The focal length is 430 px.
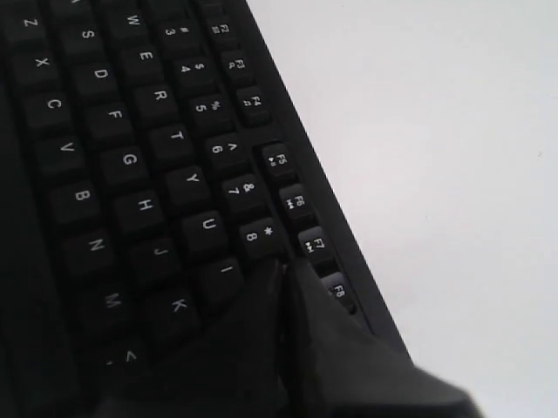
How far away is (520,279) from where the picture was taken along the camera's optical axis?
217 millimetres

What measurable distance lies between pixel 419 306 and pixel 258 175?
0.096 m

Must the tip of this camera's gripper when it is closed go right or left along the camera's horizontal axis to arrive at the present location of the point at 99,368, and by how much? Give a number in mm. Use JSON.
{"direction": "left", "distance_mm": 56}

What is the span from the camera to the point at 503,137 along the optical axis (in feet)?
0.821

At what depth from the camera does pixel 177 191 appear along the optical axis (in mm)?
159

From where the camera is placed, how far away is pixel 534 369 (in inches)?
7.90

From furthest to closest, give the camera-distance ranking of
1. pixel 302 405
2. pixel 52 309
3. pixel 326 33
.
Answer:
pixel 326 33, pixel 52 309, pixel 302 405

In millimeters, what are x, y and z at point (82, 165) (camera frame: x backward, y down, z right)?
(-153, -9, -69)

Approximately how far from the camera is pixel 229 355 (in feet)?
0.220

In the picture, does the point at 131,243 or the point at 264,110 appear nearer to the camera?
the point at 131,243

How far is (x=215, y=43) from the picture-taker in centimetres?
18.8

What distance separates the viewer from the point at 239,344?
0.236 ft

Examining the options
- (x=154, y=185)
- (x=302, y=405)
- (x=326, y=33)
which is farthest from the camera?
(x=326, y=33)

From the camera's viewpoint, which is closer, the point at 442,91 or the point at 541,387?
the point at 541,387

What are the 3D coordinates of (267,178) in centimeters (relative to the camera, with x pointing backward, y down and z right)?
(-17.2, -0.5, -0.4)

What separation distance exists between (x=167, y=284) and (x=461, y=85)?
20.6 cm

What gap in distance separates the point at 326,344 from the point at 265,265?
4.0 cm

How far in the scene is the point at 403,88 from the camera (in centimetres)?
24.3

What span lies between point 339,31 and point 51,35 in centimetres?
14.7

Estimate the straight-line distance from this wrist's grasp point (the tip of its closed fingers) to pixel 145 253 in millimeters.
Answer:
56

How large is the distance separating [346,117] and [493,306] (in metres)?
0.117

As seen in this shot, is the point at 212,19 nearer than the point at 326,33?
Yes

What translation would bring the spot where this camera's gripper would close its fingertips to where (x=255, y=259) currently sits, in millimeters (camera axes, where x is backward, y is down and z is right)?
(-37, -9, -10)

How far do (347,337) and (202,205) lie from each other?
0.097 meters

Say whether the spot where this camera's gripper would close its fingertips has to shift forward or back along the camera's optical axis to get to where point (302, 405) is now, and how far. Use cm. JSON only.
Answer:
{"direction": "back", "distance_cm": 5.6}

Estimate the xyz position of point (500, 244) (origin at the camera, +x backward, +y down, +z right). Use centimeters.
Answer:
(-22.2, 2.7, 11.4)

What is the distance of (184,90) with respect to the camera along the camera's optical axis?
17.6 centimetres
